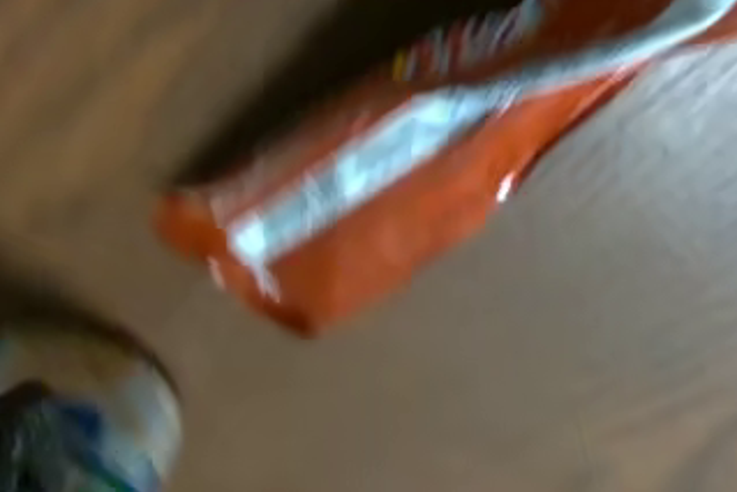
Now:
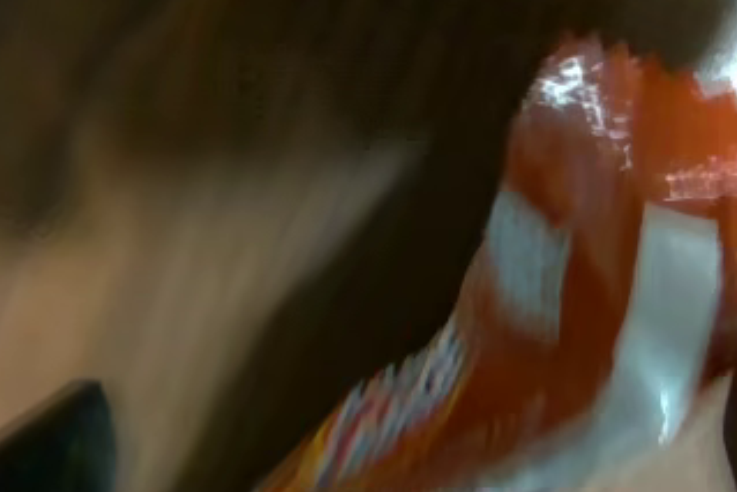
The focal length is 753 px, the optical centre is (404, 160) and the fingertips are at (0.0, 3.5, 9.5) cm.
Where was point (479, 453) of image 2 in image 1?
[552, 49]
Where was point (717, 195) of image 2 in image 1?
out of view
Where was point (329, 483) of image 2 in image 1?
[410, 79]
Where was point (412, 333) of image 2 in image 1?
out of view
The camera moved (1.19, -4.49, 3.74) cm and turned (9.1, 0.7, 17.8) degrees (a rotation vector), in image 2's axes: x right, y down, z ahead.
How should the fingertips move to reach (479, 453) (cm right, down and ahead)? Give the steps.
Match in image 1: (552, 49)
Lens distortion: small
With the camera's turn undone = (552, 49) rotated by (-9.1, -0.7, -17.8) degrees = (518, 130)
Parallax in y = 130 − 453 = -323 px
Pixels from centre = 130 − 160 = -30 px
Depth = (focal length × move down − pixels from centre × move ahead) / parallax = (753 × (-4.49) − (-30) × 3.74) / (-323) = (-3380.97 − (-112.2)) / (-323) = -3268.77 / (-323) = 10.1 cm
Right of the camera = (x − centre x) × depth / focal length = (479 − 404) × 10.1 / 753 = 1.0 cm
Down from the camera = (y − centre y) × depth / focal length = (453 − 160) × 10.1 / 753 = 3.9 cm
Offset = (right, down, depth) − fingertips = (1.0, 3.9, 10.1) − (0.0, 3.5, 9.5) = (1.0, 0.4, 0.6) cm
Between the fingers? yes
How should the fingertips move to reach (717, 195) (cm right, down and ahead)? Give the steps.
Match in image 1: out of view, so can't triangulate
Depth ≈ 7.9 cm
Right of the camera = (x − centre x) × depth / focal length = (717 − 404) × 7.9 / 753 = 3.3 cm
Down from the camera = (y − centre y) × depth / focal length = (195 − 160) × 7.9 / 753 = 0.4 cm
Offset = (right, down, depth) − fingertips = (3.3, 0.4, 7.9) − (0.0, 3.5, 9.5) = (3.3, -3.1, -1.6) cm
Between the fingers? no
